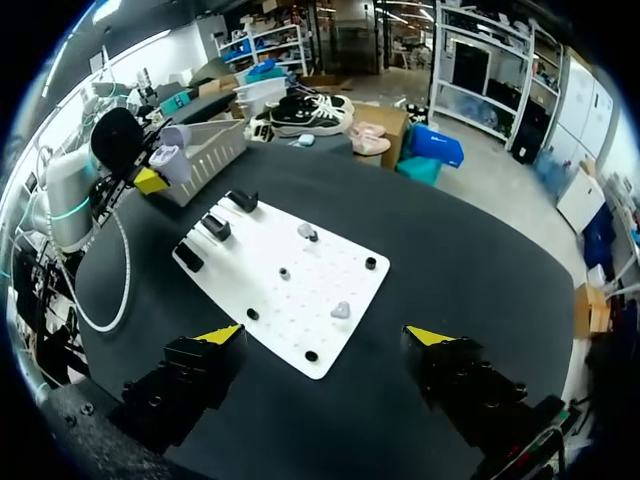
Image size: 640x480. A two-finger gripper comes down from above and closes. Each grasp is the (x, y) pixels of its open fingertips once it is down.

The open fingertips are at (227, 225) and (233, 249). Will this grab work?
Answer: Yes

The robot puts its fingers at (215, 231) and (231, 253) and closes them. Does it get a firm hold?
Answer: Yes

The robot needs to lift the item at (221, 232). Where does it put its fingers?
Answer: [[211, 241], [244, 237]]

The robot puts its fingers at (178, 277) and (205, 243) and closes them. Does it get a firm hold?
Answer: Yes

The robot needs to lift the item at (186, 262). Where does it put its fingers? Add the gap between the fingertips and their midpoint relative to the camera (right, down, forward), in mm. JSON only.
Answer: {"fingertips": [[182, 270], [200, 248]], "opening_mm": 44, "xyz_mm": [-196, 13, 267]}

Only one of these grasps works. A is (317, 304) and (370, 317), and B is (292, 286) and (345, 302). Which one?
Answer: A

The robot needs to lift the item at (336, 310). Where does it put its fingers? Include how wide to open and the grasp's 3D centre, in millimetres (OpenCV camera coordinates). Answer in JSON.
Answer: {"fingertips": [[322, 317], [360, 314]], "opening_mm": 38, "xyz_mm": [17, 66, 206]}

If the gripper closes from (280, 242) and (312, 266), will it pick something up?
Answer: No

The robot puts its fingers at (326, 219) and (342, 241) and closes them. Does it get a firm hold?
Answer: No

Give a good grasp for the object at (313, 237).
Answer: [[290, 234], [329, 243]]

